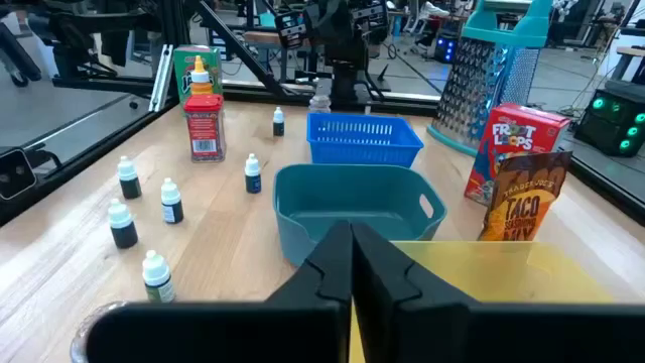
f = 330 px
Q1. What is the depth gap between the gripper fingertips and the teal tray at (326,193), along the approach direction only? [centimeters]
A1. about 23.7 centimeters

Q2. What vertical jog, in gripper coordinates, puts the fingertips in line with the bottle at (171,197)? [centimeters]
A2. 7.6 centimeters down

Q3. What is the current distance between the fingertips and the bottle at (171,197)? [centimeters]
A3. about 27.0 centimeters

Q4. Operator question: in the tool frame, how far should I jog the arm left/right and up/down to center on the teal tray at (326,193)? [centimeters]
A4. 0.5 centimeters left, 8.5 centimeters down

